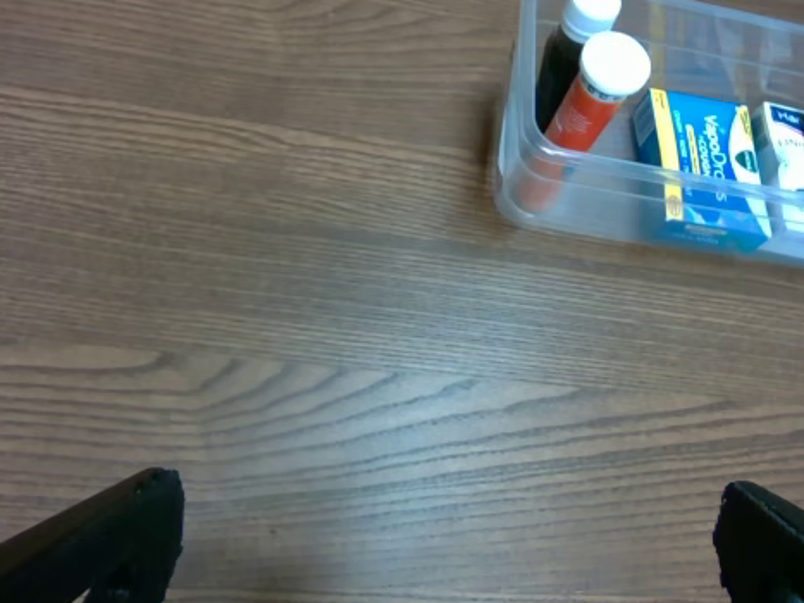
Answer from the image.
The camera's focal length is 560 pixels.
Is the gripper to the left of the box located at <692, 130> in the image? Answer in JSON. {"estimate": true}
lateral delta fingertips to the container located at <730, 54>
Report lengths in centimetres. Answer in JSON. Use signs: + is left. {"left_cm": -19.4}
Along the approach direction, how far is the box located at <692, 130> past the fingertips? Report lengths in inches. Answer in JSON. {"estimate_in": 13.4}
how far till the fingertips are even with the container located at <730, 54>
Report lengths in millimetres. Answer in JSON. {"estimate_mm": 347}
